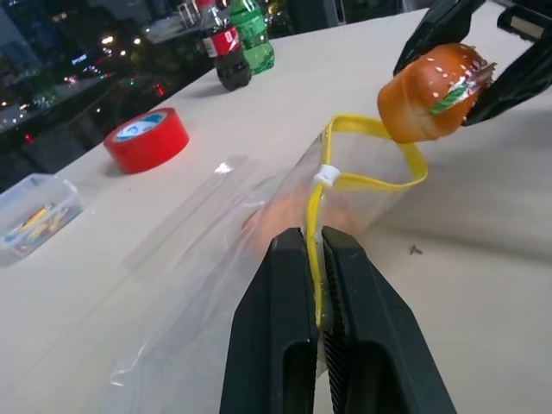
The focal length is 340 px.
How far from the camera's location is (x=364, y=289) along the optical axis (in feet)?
0.22

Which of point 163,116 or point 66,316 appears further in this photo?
point 163,116

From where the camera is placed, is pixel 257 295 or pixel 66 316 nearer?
pixel 257 295

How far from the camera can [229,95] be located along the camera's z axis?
0.58 m

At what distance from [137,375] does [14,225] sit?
13.92 inches

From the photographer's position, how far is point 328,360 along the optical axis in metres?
0.07

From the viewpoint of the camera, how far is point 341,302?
66mm

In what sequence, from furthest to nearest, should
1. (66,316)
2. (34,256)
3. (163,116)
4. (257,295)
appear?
(163,116)
(34,256)
(66,316)
(257,295)

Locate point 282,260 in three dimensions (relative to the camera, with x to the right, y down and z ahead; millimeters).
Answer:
(1, 10, 74)

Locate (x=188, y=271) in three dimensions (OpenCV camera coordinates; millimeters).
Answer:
(-67, 44, 257)

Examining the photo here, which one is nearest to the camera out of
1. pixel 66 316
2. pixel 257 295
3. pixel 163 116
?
pixel 257 295

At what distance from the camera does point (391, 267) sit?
0.20 meters

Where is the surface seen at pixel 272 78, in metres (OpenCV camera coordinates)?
(-0.008, -0.224, 0.562)

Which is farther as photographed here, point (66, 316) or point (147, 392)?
point (66, 316)

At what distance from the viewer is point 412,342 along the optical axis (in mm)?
61

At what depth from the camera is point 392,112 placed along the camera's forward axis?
0.540ft

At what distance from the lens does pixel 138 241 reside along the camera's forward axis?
0.31 meters

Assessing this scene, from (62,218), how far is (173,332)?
0.28m

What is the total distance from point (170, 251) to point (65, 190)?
22.8 centimetres

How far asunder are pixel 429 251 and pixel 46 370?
0.844 ft

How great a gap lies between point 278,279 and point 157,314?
188 mm

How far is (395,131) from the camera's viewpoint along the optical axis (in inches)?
6.60

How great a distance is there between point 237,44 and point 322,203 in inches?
21.31
